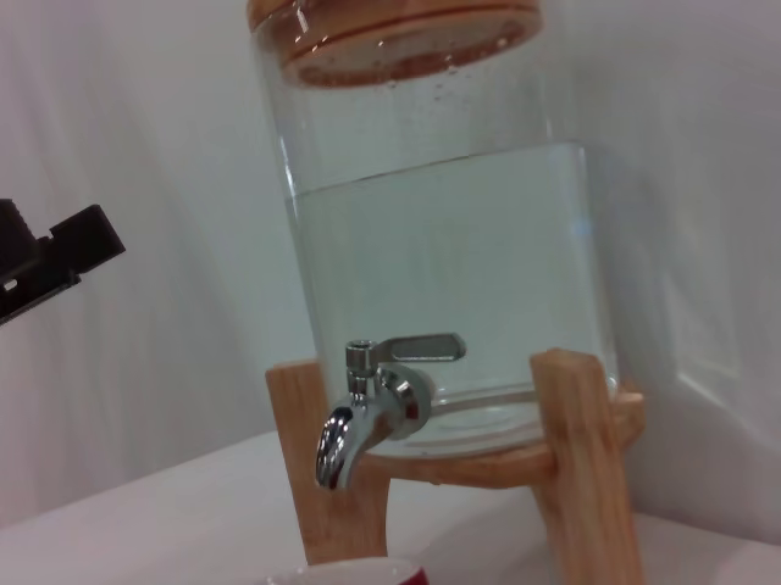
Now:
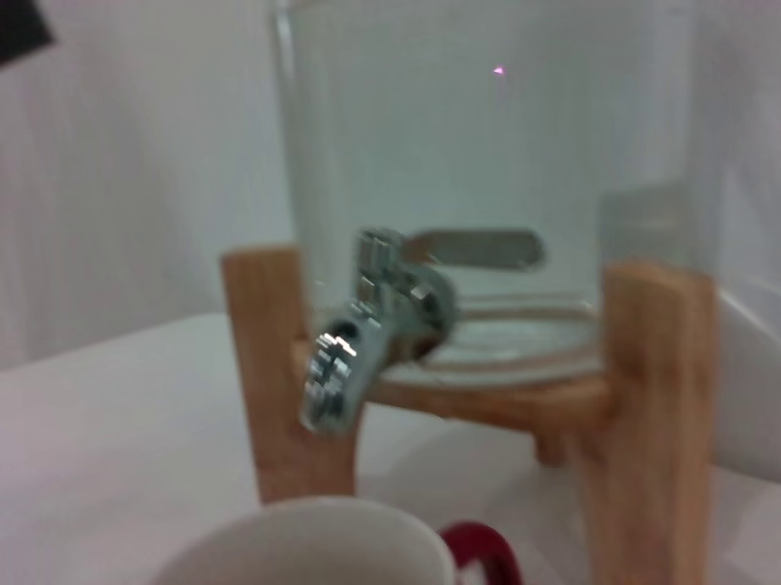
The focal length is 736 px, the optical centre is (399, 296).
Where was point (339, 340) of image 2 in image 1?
[339, 421]
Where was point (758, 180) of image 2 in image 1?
[692, 280]
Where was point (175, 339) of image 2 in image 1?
[252, 452]
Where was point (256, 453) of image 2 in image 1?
[303, 531]
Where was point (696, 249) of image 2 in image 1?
[657, 339]
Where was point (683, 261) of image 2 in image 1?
[650, 350]
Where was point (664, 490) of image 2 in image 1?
[595, 527]
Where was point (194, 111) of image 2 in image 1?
[262, 256]
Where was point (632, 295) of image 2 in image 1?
[550, 376]
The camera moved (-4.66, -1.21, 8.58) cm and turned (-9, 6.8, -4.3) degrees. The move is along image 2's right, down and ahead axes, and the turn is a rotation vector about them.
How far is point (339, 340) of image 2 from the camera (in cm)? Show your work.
Match in image 1: (339, 421)
Lens distortion: small
Without the rotation = (339, 421) rotated by (9, -6.8, 4.3) degrees = (246, 297)
Parallax in x = 246 − 339 = -93 px
Pixels from centre = 246 − 399 = -153 px
Depth = (focal length × move right − pixels from centre × move ahead) ÷ parallax = (736 × (-4.66) − (-153) × 8.58) ÷ (-93) = (-3429.76 − (-1312.74)) ÷ (-93) = -2117.02 ÷ (-93) = 22.8 cm
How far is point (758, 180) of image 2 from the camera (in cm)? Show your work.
Match in image 1: (692, 280)
Lens distortion: small
Without the rotation = (692, 280) rotated by (9, -6.8, 4.3) degrees = (603, 184)
Parallax in x = 603 − 758 = -155 px
Pixels from centre = 603 − 399 = 204 px
Depth = (focal length × move right − pixels from centre × move ahead) ÷ parallax = (736 × (-4.66) − 204 × 8.58) ÷ (-155) = (-3429.76 − 1750.32) ÷ (-155) = -5180.08 ÷ (-155) = 33.4 cm
